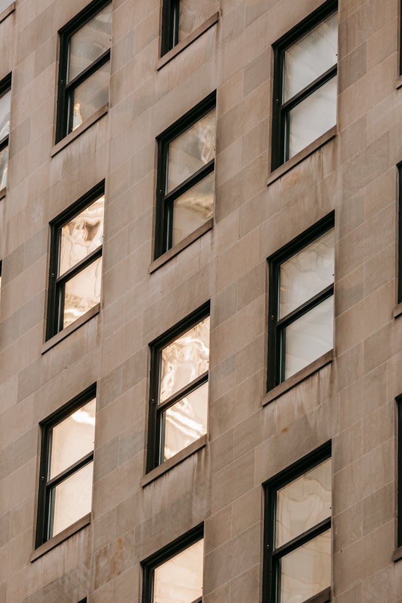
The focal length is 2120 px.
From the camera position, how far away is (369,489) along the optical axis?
107 ft

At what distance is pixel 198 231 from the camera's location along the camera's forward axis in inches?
1519

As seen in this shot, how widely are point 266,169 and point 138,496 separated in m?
6.21

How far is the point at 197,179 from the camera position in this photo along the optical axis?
39.6 metres

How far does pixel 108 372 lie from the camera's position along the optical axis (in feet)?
130

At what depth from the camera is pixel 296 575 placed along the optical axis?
112 feet

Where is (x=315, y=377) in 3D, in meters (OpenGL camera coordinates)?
(1.88, -1.24, -34.66)

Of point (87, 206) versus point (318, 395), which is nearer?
point (318, 395)

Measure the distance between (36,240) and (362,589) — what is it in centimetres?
1370

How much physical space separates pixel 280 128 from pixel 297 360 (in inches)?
183

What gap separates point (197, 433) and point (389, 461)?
18.9ft

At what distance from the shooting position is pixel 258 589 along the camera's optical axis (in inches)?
1347

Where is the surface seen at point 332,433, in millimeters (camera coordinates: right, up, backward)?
(2094, -2115, -33844)

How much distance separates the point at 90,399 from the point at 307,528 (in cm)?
734

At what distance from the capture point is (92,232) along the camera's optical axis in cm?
4194

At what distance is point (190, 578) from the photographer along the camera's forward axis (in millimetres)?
36250

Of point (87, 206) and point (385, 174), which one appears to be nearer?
point (385, 174)

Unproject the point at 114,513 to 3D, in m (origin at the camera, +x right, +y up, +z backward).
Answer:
(-1.54, -3.80, -38.00)

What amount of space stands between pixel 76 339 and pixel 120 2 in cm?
741

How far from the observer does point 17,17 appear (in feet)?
153

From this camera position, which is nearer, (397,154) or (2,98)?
(397,154)
